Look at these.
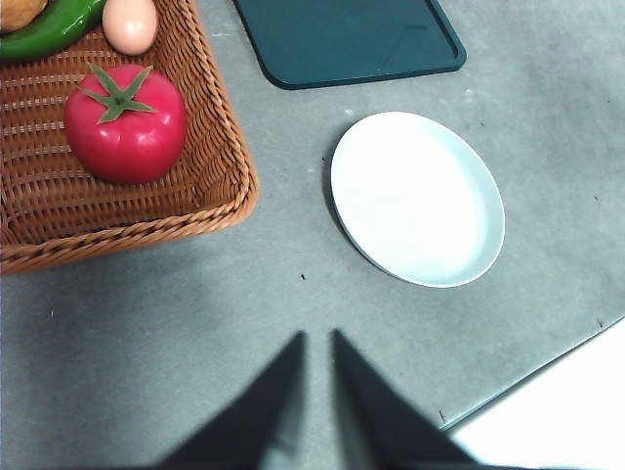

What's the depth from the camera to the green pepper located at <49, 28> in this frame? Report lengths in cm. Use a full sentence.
From the lens, the green pepper located at <49, 28> is about 34.4 cm away.
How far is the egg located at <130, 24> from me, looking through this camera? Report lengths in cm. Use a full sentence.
Looking through the camera, the egg located at <130, 24> is about 35.8 cm away.
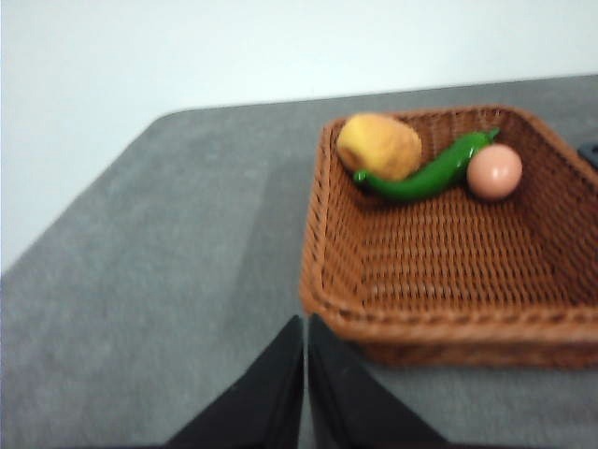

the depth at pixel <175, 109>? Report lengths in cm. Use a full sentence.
The distance from the camera to pixel <175, 109> is 71.7 cm.
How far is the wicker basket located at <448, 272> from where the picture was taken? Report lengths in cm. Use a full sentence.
In camera coordinates, the wicker basket located at <448, 272> has a depth of 30.1 cm.
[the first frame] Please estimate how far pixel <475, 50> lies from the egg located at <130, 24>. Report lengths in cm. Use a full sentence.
From pixel <475, 50> to the egg located at <130, 24> it is 42.1 cm.
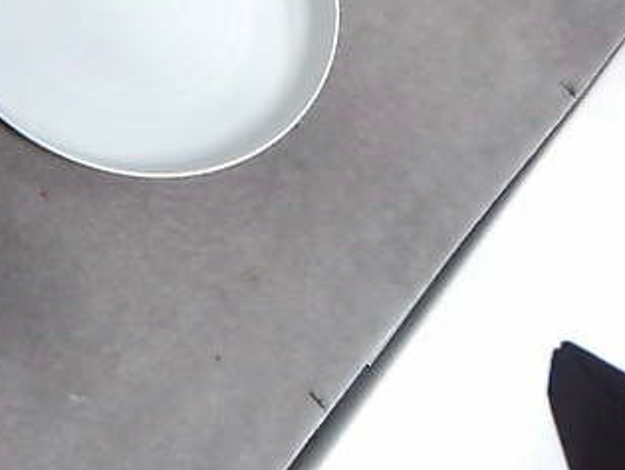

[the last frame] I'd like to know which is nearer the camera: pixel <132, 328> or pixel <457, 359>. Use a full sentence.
Depth-wise, of pixel <132, 328> and pixel <457, 359>, the nearer is pixel <132, 328>.
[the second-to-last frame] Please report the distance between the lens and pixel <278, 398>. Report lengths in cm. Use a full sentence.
Looking through the camera, pixel <278, 398> is about 8.1 cm away.
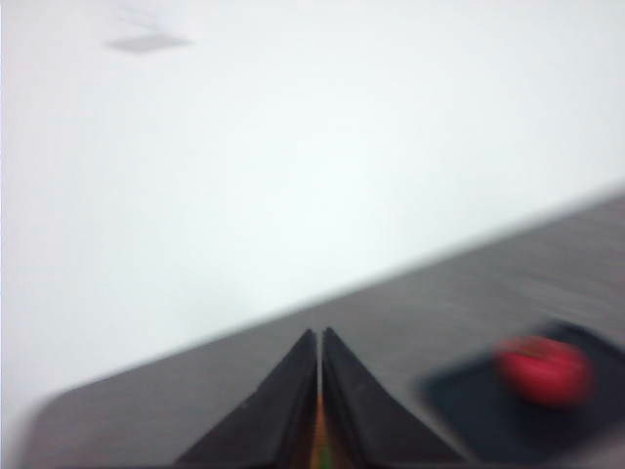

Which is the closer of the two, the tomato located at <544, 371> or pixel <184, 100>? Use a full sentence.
Of the two, the tomato located at <544, 371> and pixel <184, 100>, the one nearest the camera is the tomato located at <544, 371>.
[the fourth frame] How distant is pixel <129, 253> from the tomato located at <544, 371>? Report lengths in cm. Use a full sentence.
distance from the tomato located at <544, 371> to pixel <129, 253> is roughly 60.2 cm
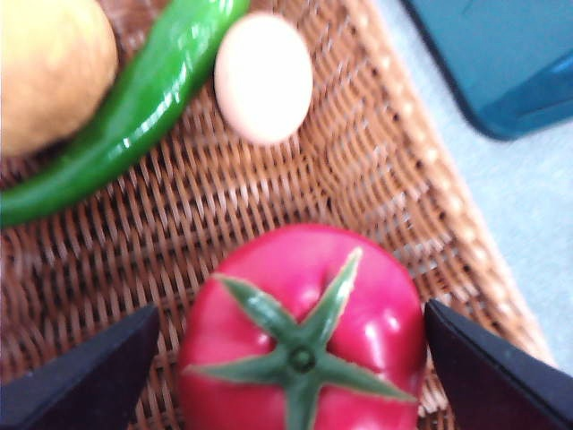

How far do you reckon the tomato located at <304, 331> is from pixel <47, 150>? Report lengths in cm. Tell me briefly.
Straight-line distance, the tomato located at <304, 331> to pixel <47, 150>: 12.7 cm.
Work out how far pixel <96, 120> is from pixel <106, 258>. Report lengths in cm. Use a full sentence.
Pixel <106, 258> lies at a distance from pixel <96, 120> of about 5.8 cm.
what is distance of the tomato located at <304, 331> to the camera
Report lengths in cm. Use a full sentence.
The tomato located at <304, 331> is at a depth of 10.9 cm.
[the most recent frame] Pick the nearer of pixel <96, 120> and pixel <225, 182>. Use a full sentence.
Between pixel <225, 182> and pixel <96, 120>, the nearer to the camera turns out to be pixel <96, 120>.
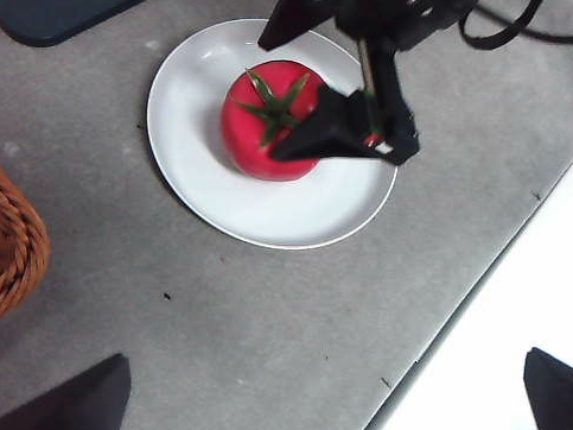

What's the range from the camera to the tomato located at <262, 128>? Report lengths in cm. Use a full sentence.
The distance from the camera to the tomato located at <262, 128> is 35.4 cm.
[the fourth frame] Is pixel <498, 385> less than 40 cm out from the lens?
no
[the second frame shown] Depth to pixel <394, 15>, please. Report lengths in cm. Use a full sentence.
The camera is separated from pixel <394, 15> by 64.0 cm.
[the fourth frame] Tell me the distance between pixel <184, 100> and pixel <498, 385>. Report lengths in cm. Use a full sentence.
A straight line from pixel <184, 100> to pixel <498, 385> would be 60.4 cm long.
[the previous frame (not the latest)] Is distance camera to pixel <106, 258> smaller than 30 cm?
yes
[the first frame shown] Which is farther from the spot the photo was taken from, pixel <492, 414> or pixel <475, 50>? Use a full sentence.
Comparing pixel <492, 414> with pixel <475, 50>, the object at greater depth is pixel <475, 50>.
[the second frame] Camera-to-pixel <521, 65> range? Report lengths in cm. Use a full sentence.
The range from the camera to pixel <521, 65> is 67.5 cm.
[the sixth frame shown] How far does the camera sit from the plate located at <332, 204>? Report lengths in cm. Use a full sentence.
The estimated depth of the plate located at <332, 204> from the camera is 40.4 cm.
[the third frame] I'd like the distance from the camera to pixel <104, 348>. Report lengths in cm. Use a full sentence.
From where the picture was taken, pixel <104, 348> is about 35.5 cm away.
